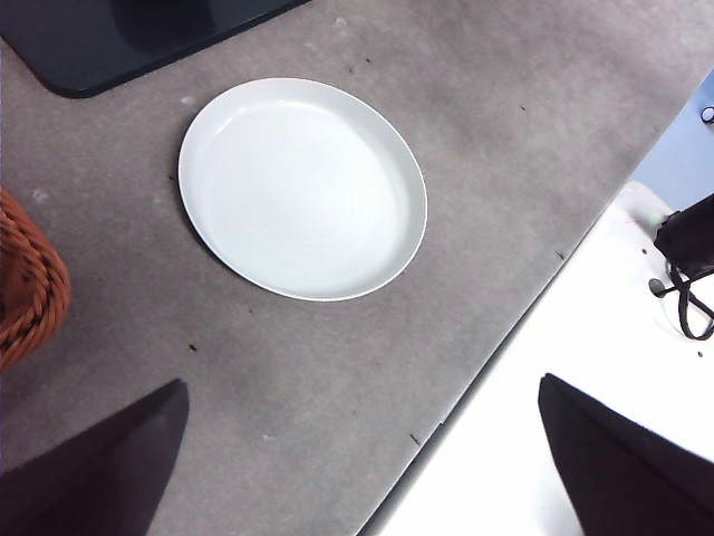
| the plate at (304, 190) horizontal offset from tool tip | left 4.8 cm |
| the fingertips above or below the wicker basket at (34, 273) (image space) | below |
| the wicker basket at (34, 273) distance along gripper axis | 12.4 cm |
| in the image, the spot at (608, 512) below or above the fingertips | below |
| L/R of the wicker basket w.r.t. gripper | left |
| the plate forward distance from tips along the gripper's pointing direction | 27.9 cm |
